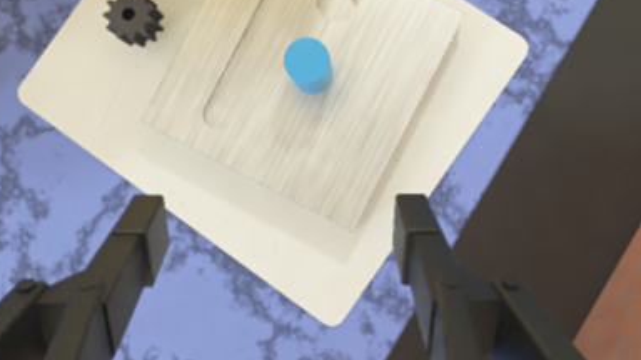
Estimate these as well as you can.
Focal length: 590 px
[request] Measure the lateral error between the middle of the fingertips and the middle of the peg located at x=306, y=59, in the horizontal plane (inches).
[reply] 3.7 inches
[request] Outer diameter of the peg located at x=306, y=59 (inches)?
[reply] 1.2 inches
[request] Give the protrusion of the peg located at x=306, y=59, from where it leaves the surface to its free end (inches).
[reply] 1.6 inches
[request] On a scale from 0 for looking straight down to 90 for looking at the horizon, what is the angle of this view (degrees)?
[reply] 5°
